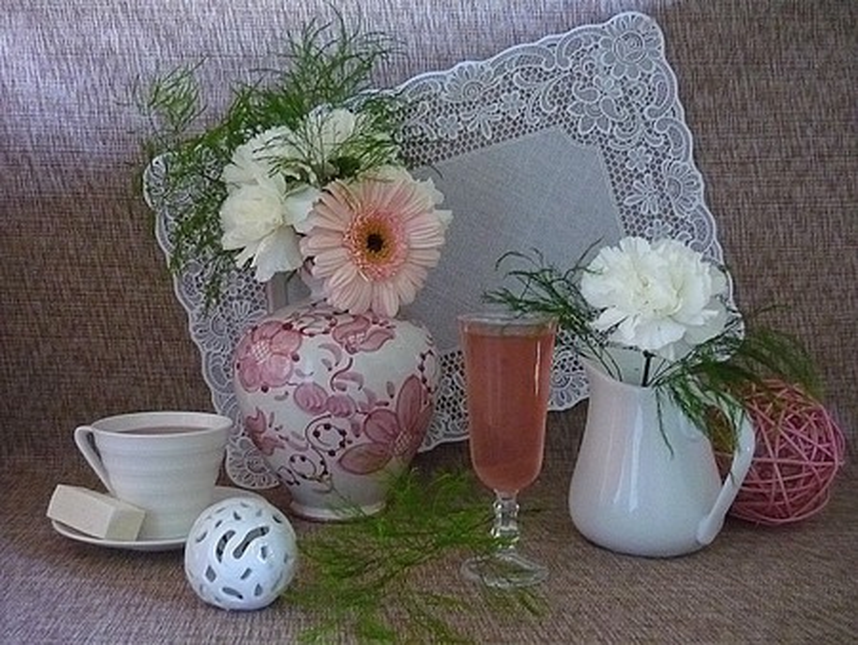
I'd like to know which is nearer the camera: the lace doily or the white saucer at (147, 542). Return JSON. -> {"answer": "white saucer"}
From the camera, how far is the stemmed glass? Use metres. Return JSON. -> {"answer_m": 1.24}
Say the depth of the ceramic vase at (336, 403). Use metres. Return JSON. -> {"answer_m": 1.30}
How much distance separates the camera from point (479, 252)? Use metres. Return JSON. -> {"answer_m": 1.49}
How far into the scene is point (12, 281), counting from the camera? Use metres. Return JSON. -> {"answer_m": 1.48}
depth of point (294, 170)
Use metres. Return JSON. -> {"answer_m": 1.32}
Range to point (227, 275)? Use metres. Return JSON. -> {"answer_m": 1.46}
